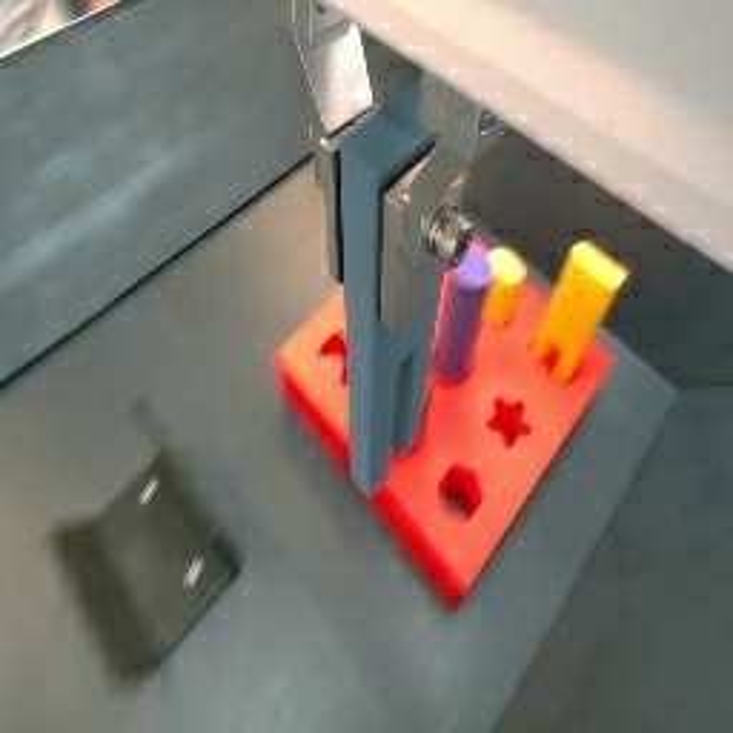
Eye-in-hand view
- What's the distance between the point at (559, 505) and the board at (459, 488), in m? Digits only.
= 0.100
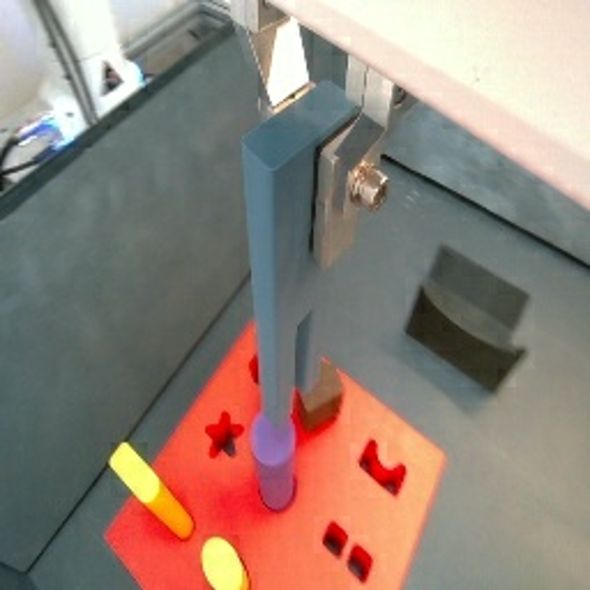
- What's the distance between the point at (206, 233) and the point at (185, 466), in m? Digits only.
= 0.223
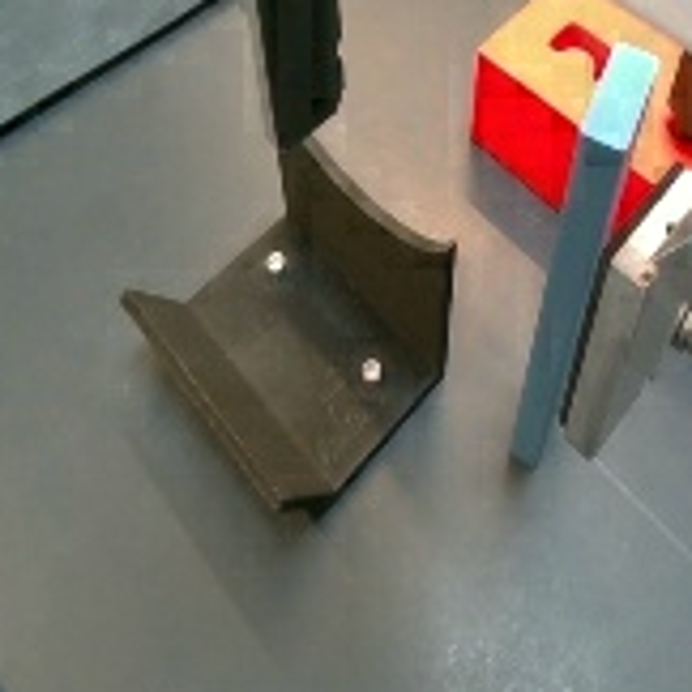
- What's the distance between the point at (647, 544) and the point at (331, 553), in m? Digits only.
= 0.145
